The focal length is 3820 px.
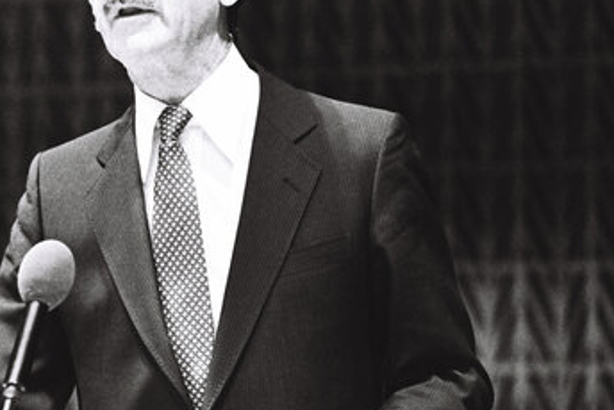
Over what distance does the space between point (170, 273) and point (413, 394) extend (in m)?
0.36

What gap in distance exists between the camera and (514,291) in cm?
1252

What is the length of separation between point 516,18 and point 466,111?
35 centimetres

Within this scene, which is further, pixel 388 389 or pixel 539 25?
pixel 539 25

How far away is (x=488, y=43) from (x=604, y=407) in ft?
4.19

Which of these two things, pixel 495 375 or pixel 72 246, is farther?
pixel 495 375

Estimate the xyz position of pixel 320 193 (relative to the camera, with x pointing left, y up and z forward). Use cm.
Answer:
(-2, 1, 458)

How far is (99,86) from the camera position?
44.4 ft

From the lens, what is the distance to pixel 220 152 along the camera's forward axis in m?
4.69

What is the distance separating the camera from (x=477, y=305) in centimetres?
1260

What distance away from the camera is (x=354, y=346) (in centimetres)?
454

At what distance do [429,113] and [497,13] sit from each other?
0.41 m

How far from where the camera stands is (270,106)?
15.5 feet

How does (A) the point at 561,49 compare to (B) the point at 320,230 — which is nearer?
(B) the point at 320,230

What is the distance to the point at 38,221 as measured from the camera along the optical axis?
483 cm

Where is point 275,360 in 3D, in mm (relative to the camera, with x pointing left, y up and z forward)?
(36, -182, 4455)

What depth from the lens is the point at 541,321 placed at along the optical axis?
1245 centimetres

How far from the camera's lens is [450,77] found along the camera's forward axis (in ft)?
41.6

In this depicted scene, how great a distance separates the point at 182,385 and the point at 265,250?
19 cm

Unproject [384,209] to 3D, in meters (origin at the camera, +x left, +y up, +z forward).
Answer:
(-0.09, -0.01, 4.58)

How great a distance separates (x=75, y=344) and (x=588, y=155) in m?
7.81
